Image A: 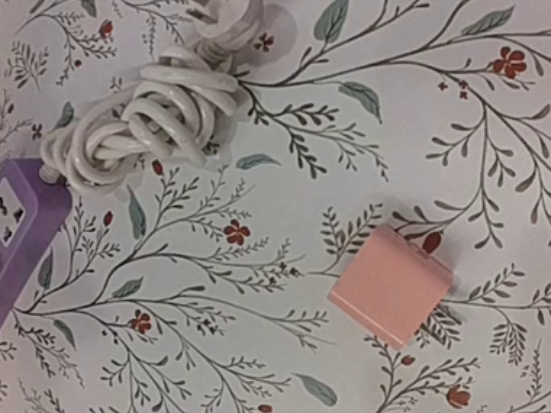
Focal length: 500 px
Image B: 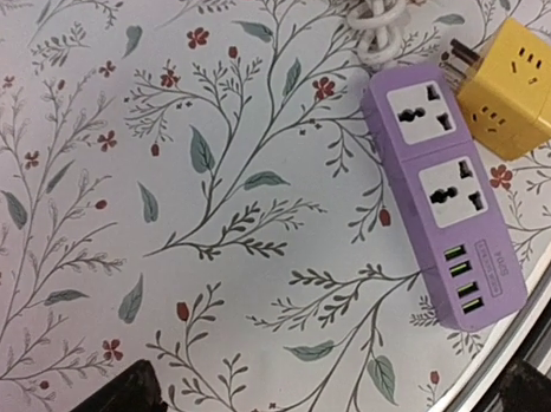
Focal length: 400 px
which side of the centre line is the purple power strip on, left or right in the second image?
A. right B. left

A

